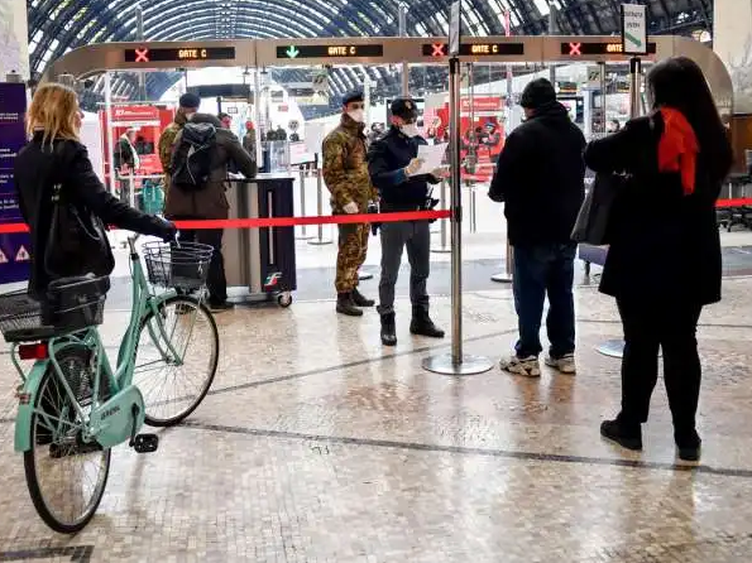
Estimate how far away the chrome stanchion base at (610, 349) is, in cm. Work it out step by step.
Edges: (596, 348), (623, 348)
True size ~ 16.7 cm
Size in pixels = 623 - 596 = 27 px
Focal length ~ 830 px
Depth = focal length * true size / size in pixels = 830 * 16.7 / 27 = 513.4 cm
